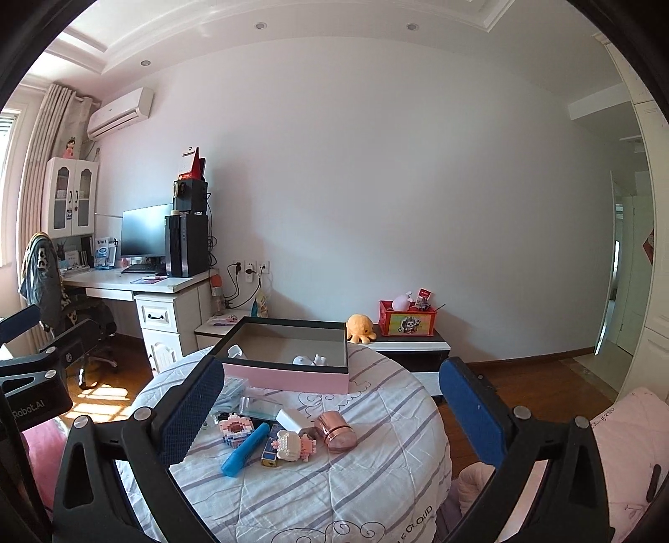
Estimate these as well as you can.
**Which has the lower depth value, pixel (207, 98) or the blue tube at (245, 449)?**
The blue tube at (245, 449)

**How much distance separates the camera from the low cabinet at (412, 347)? No need to be exact.**
Approx. 4 ft

**I want to know how far the orange plush at (361, 328) is from the camera. No need to be exact.**
Approx. 5 ft

**In this picture, how far from the camera is the rose-gold cylinder at (335, 430)? No need to be exact.**
Approx. 1 ft

